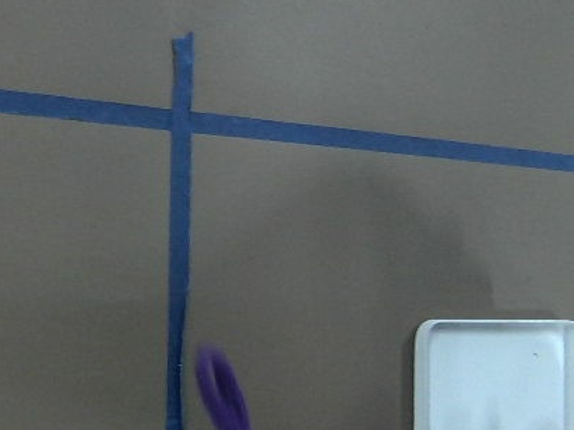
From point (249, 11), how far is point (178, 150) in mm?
77

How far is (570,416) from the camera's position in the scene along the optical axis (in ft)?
1.240

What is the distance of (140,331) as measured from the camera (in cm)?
28.4

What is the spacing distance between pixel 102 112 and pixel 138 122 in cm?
1.6

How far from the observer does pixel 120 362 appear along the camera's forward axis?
279 mm

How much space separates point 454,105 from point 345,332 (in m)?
0.138

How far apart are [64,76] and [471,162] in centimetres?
21.7

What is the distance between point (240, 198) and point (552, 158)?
19.4 centimetres

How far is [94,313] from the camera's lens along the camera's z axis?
0.276m

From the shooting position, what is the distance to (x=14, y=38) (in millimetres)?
270

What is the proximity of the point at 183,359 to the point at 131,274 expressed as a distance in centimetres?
4.6

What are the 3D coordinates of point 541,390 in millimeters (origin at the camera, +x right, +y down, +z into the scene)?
(142, 99, 372)

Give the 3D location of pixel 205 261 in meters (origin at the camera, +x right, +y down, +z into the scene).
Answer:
(-0.038, 0.022, 0.299)

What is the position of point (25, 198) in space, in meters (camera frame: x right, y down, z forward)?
(-0.110, -0.007, 0.267)

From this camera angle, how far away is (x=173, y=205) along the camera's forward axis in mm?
294

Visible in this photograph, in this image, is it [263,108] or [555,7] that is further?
[555,7]

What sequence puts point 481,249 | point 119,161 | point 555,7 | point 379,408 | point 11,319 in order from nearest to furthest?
1. point 11,319
2. point 119,161
3. point 379,408
4. point 481,249
5. point 555,7

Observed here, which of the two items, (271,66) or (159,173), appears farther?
(271,66)

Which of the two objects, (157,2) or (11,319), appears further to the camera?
(157,2)

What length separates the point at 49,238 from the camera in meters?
0.270

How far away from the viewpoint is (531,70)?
15.21 inches

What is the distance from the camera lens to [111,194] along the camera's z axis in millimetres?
282

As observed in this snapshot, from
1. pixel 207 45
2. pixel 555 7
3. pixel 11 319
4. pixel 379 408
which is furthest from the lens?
pixel 555 7
